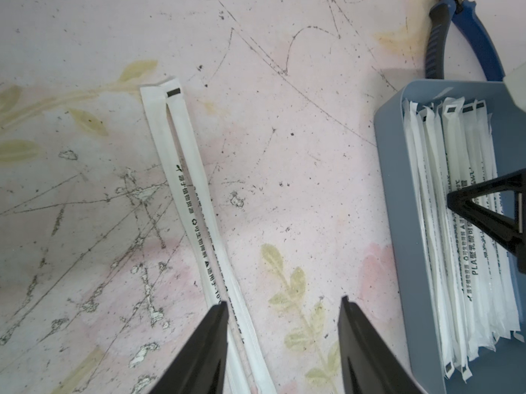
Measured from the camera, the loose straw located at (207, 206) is 18.2 centimetres away.
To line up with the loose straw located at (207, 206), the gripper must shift left.
